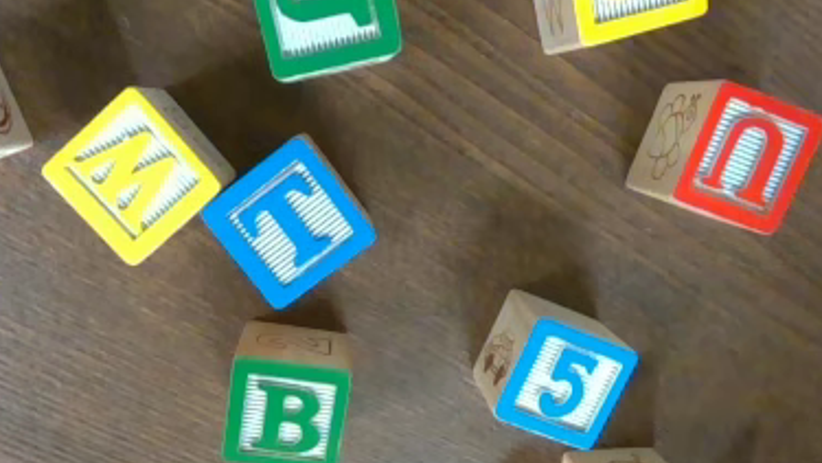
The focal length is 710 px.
- Ignore everything else; how wide is the blue-topped block at pixel column 288, row 222 in centimetres? Just the number.
= 3.1
- How far from the blue-topped block at pixel column 288, row 222 is the yellow block at pixel column 132, row 174 in centimetres? Just the number.
= 3.7
